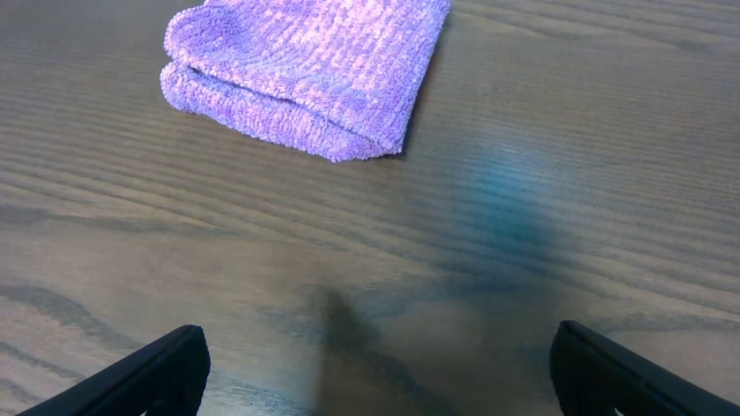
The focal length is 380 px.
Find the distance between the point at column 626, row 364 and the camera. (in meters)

0.068 meters

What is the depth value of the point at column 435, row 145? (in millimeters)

218 millimeters

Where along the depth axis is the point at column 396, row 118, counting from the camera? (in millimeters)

202 millimeters

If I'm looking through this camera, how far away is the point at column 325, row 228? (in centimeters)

19.7 centimeters

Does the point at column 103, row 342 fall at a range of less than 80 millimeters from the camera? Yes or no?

No

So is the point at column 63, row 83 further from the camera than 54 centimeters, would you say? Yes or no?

No

